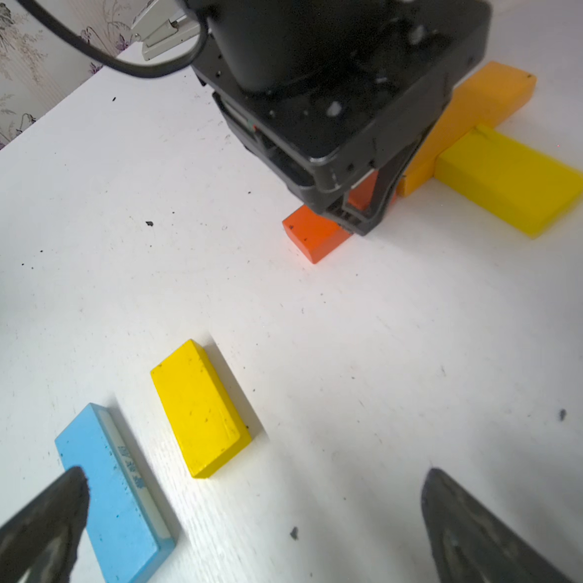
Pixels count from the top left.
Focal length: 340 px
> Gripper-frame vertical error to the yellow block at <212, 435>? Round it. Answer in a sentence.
The gripper should go 4 centimeters down.
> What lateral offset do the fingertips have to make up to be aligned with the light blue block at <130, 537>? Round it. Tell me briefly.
Estimate: 5 centimeters to the left.
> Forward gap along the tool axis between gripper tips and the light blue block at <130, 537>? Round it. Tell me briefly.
Roughly 3 centimeters ahead of the tips.
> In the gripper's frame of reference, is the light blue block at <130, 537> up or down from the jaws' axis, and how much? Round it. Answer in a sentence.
Shift 7 centimeters down to line up.
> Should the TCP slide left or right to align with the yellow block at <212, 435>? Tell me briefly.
Hmm, left.
